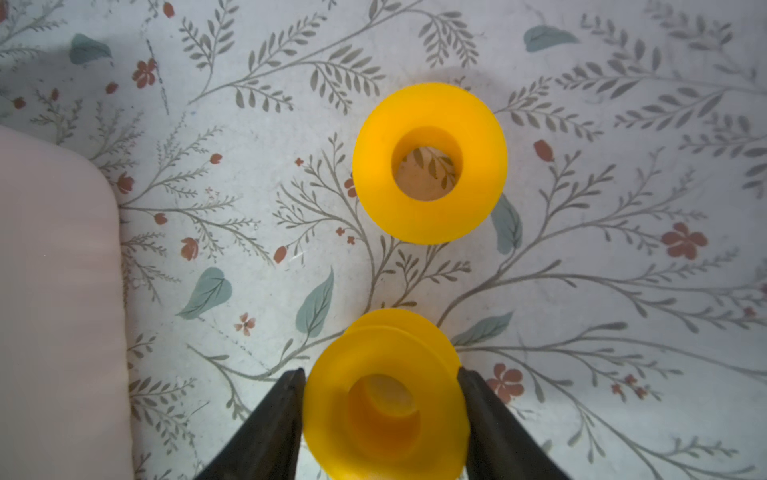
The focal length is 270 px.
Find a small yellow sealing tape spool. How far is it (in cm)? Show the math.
Position in the image: (435, 115)
Opposite edges: (430, 83), (430, 244)
Size in pixels = 244 - 83 = 161 px
Physical size ≈ 5.8 cm
Depth = focal length * physical size / size in pixels = 270 * 5.8 / 161 = 9.7 cm
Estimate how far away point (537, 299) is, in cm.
11.7
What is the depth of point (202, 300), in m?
0.142
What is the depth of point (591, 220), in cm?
11.6
